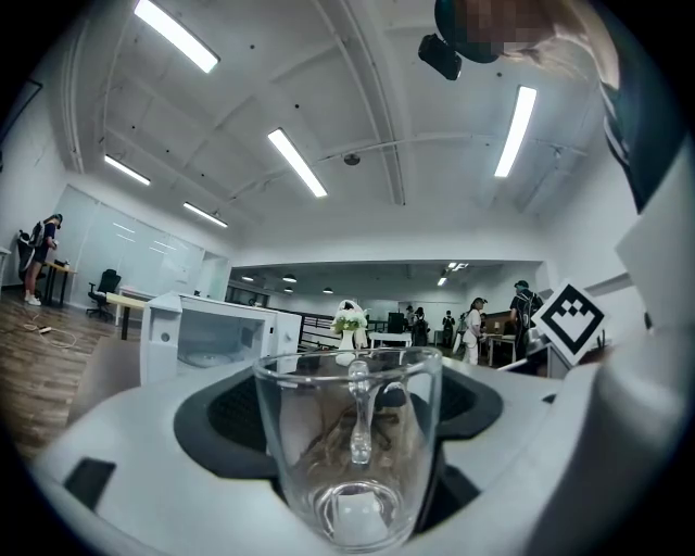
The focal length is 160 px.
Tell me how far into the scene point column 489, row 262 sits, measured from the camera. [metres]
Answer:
2.465 m
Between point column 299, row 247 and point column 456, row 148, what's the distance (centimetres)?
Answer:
389.3 cm
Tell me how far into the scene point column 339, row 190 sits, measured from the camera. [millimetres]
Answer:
3441 mm
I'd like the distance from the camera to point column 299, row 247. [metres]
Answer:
4.123 m
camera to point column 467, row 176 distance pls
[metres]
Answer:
2.279 m
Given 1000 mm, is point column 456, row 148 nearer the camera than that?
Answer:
No
